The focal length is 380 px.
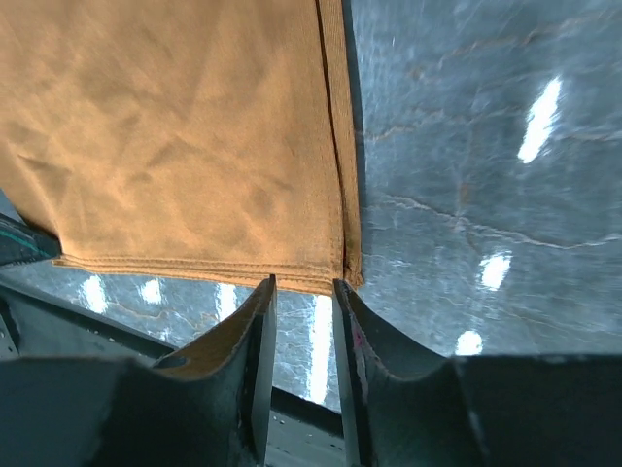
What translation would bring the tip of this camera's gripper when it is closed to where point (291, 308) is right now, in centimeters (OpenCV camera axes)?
(-0.8, 2.0, 5.8)

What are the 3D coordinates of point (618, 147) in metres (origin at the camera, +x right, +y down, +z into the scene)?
(0.098, -0.027, 0.119)

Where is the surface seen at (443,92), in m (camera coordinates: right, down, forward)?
(0.047, -0.049, 0.132)

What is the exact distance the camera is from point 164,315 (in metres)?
0.258

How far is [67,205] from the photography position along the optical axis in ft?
0.800

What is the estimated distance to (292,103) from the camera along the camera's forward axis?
6.10 inches

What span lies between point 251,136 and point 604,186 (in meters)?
0.135

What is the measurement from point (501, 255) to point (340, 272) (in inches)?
2.70

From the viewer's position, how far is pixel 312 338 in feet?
0.688

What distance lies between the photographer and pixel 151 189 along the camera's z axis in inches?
8.25

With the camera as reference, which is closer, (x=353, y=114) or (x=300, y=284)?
(x=353, y=114)

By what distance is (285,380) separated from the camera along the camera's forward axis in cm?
23.5

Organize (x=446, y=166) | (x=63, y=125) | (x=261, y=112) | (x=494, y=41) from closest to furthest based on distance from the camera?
(x=494, y=41) → (x=446, y=166) → (x=261, y=112) → (x=63, y=125)

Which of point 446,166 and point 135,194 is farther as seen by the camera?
point 135,194

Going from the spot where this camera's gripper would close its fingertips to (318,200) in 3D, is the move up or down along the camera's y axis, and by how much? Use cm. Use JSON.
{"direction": "up", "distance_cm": 3.6}

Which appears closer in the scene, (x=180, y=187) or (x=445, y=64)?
(x=445, y=64)

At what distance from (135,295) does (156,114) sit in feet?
0.441

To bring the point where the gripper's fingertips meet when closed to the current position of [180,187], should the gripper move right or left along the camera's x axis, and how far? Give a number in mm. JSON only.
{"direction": "left", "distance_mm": 66}

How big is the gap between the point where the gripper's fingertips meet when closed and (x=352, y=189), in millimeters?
46

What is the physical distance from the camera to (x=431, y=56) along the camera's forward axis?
0.129 metres

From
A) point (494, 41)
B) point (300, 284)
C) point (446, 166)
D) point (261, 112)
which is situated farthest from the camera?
point (300, 284)

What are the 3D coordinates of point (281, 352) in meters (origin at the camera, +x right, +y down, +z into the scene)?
(-0.017, 0.070, 0.225)

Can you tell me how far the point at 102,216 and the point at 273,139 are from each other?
137 millimetres

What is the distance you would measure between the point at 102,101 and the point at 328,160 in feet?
0.417

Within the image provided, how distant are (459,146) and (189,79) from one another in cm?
11.9

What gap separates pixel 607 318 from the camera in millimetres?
142

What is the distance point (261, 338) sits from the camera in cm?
9.2
